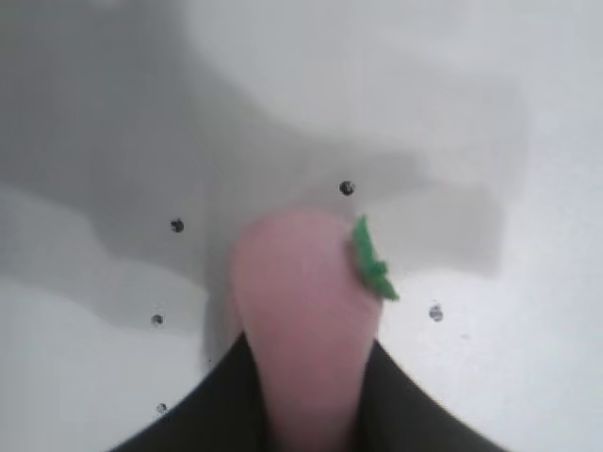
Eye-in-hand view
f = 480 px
Measured from the camera, the point at (409, 387) is 8 centimeters away.
Measured from the camera, the point at (431, 420) is 7 centimeters away.
The estimated depth of the point at (390, 374) from the camera is 9 centimeters.
Of the point at (187, 418) and the point at (241, 356), nearest the camera position is the point at (187, 418).
Taking depth into account, the point at (409, 387) and the point at (241, 356) are 3 centimeters apart.
From the camera's viewpoint, the farther of the point at (372, 357) and the point at (401, 436) is the point at (372, 357).
